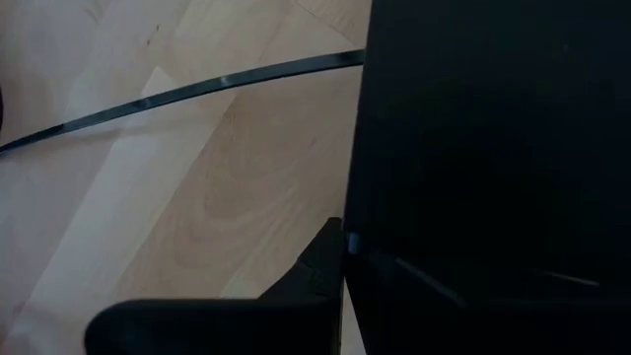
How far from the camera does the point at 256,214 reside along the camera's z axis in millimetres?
119

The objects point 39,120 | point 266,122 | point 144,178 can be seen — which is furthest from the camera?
point 39,120

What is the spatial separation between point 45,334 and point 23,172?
8.9 cm

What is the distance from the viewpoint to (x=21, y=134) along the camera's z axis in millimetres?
173

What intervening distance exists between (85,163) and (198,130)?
0.239 feet

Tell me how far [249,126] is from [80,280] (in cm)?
12.4

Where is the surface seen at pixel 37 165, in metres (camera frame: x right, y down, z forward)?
(-0.150, -0.008, 0.169)

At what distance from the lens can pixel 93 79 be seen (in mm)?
152

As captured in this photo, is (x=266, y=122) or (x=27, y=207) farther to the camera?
(x=27, y=207)

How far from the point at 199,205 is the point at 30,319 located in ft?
0.45

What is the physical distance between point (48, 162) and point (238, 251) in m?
0.12

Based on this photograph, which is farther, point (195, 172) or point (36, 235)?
point (36, 235)

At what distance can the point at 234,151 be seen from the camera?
0.12 meters

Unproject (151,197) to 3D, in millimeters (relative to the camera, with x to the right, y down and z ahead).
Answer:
(-73, 8, 139)

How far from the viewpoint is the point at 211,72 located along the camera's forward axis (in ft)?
0.41

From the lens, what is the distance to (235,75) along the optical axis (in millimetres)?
121

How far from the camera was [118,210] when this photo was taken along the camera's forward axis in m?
0.15

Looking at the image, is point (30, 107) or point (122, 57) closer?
point (122, 57)

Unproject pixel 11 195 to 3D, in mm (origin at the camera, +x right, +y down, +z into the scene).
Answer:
(-173, 9, 178)

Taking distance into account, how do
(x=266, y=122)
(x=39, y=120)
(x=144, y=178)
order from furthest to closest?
1. (x=39, y=120)
2. (x=144, y=178)
3. (x=266, y=122)

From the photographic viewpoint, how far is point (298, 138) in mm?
113

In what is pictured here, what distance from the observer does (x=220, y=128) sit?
0.12m

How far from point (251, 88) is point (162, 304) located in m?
0.10
